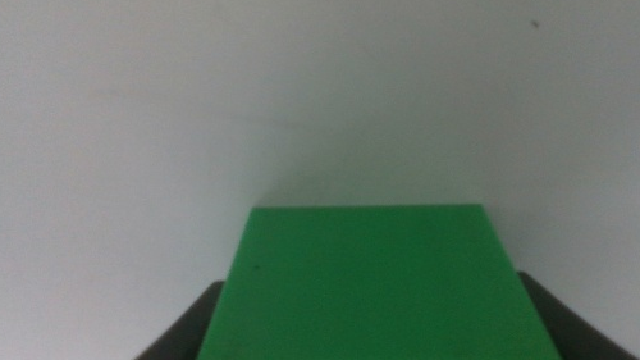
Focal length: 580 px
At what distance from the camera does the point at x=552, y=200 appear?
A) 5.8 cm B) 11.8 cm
B
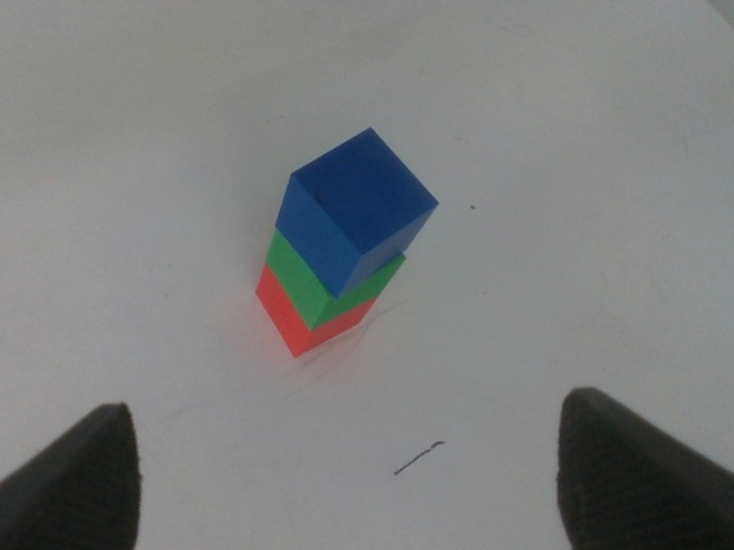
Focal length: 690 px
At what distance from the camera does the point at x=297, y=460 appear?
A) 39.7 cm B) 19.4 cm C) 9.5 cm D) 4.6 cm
A
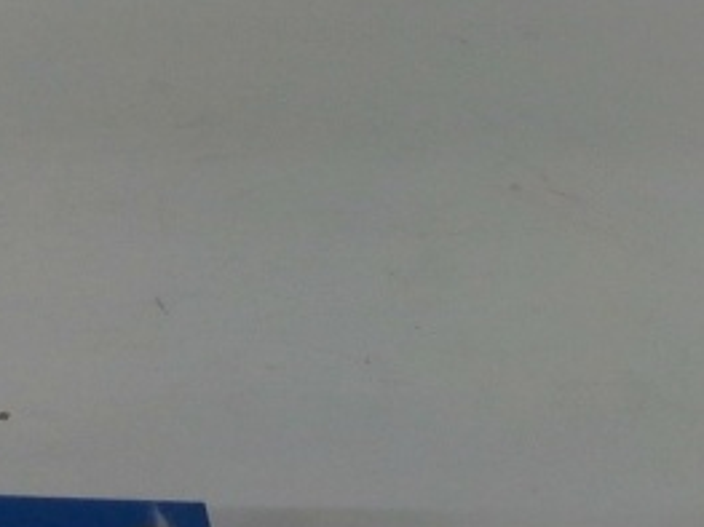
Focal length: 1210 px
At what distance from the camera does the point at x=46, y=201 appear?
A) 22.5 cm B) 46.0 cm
B
